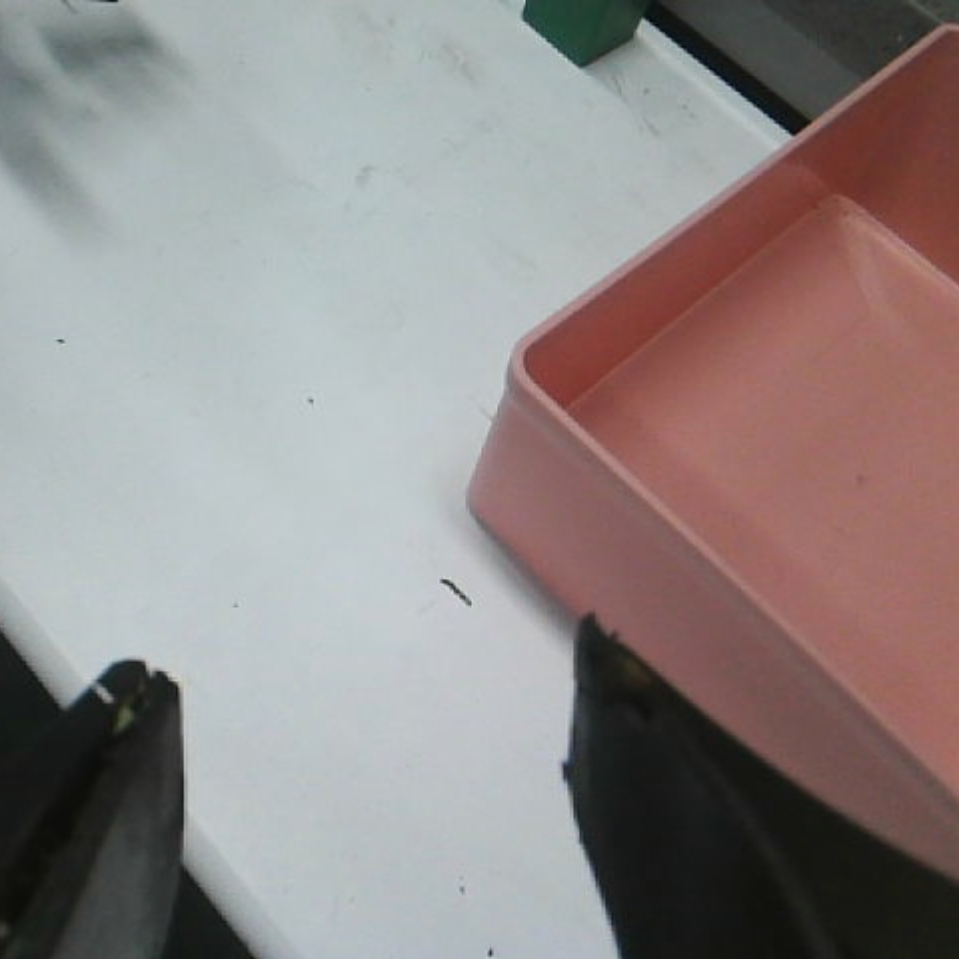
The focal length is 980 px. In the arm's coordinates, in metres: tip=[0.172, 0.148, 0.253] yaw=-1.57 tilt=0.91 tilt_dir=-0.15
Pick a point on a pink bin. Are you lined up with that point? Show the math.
Pink bin: pixel (738, 464)
Where the gripper would land if lowered vertically: (241, 930)
Error right in the image ≈ 0.208 m
Error up in the image ≈ 0.184 m
Image right, in the arm's axes = (cos(yaw), sin(yaw)) = (cos(-1.57), sin(-1.57)) = (0.001, -1.000)
Image up, in the arm's axes = (-sin(yaw), cos(yaw)) = (1.000, 0.001)
Move = error right × image right + error up × image up = 0.208 × (0.001, -1.000) + 0.184 × (1.000, 0.001) = (0.184, -0.208) m
Goal = tip + move = (0.172, 0.148) + (0.184, -0.208) = (0.356, -0.060) m
Length of the move = √(0.184² + (-0.208)²) = 0.278 m
Lined up (within 0.02 m)? 0.278 ≥ 0.02, so no
